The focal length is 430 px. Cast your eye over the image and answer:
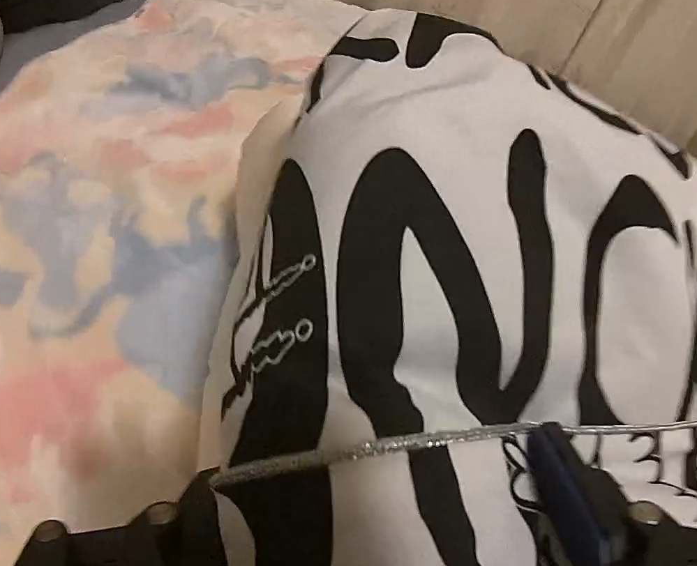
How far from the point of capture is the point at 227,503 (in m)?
0.072

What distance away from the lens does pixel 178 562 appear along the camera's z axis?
0.062m

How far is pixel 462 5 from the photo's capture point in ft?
3.260

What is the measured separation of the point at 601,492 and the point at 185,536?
8.2 cm

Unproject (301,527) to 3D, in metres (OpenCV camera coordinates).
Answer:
(-0.009, 0.042, 0.065)

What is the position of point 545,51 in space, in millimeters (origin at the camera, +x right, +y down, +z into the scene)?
(543, -692, 1025)

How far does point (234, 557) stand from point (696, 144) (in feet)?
5.164

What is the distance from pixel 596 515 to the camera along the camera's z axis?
60mm

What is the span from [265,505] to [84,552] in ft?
0.134

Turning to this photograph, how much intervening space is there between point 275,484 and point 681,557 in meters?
0.074

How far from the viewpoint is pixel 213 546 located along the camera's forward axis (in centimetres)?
6.6

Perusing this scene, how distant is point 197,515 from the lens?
0.233ft

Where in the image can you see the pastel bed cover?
(31, 288)

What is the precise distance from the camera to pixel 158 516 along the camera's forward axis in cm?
6.8

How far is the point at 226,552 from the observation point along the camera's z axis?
6.7cm

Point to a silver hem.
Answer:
(402,444)
